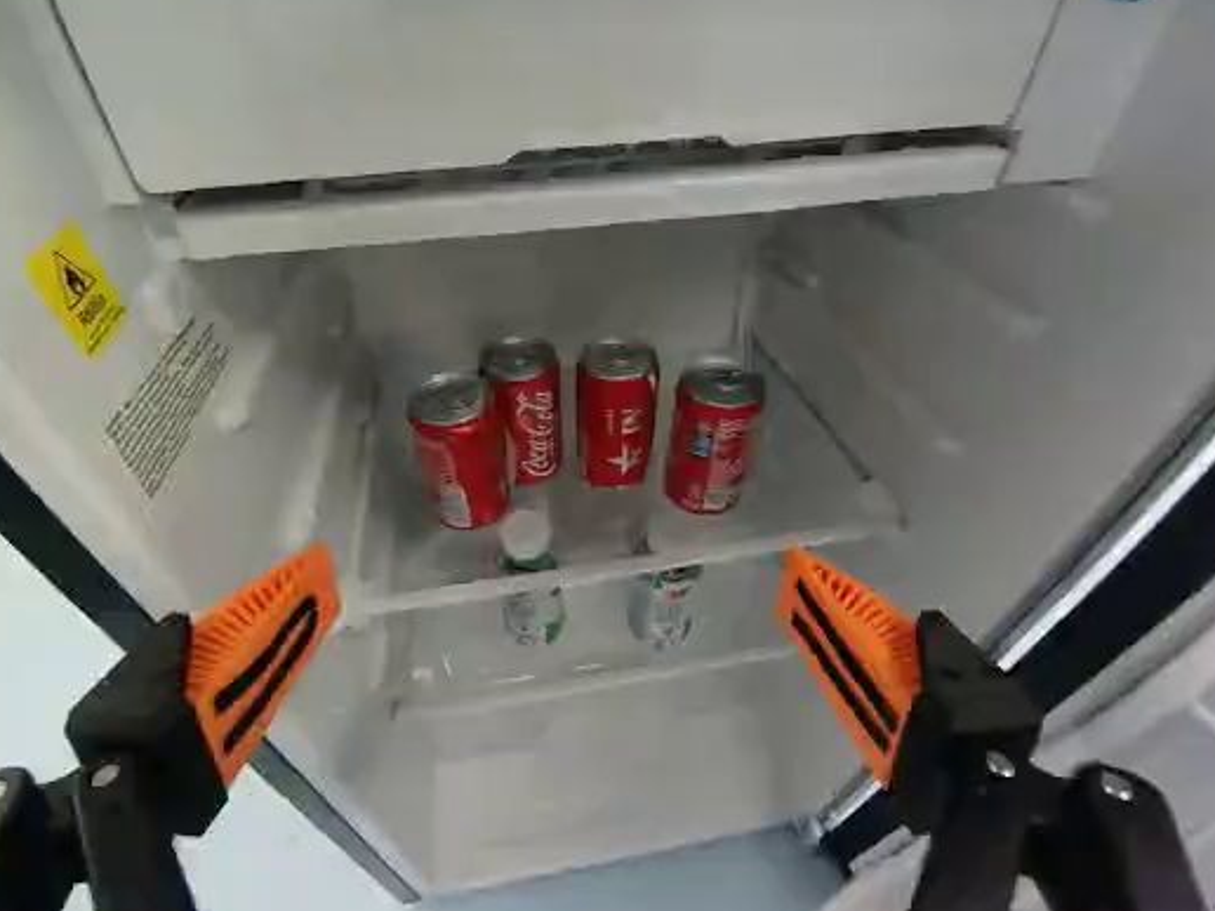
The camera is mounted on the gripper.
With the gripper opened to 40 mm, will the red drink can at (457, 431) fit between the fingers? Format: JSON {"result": false}
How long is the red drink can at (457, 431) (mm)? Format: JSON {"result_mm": 108}
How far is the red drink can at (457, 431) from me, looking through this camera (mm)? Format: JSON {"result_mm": 345}
